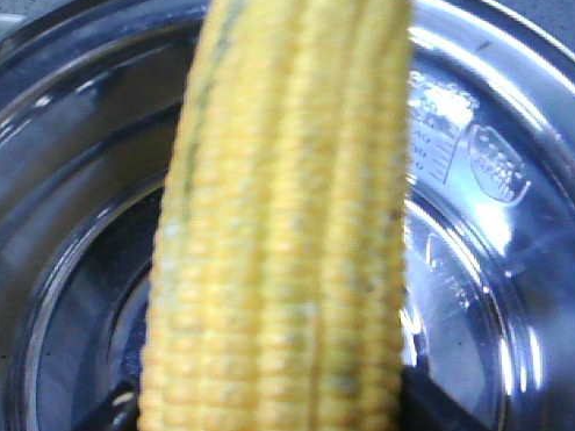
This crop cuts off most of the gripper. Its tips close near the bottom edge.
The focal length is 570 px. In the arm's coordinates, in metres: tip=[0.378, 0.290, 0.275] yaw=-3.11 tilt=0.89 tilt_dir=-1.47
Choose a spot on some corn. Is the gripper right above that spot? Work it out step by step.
Corn: at (273, 347)
Where the gripper would land: (264, 414)
Offset right in the image ≈ 0.004 m
Offset up in the image ≈ 0.003 m
Image right, in the arm's axes = (cos(yaw), sin(yaw)) = (cos(-3.11), sin(-3.11)) = (-1.000, -0.032)
Image up, in the arm's axes = (-sin(yaw), cos(yaw)) = (0.032, -1.000)
Move = offset right * image right + offset up * image up = 0.004 * (-1.000, -0.032) + 0.003 * (0.032, -1.000) = (-0.004, -0.003) m
Goal = tip + move = (0.378, 0.290) + (-0.004, -0.003) = (0.374, 0.287) m
Length of the move = sqrt((-0.004)^2 + (-0.003)^2) = 0.005 m
Lined up (within 0.02 m)? 0.005 < 0.02, so yes
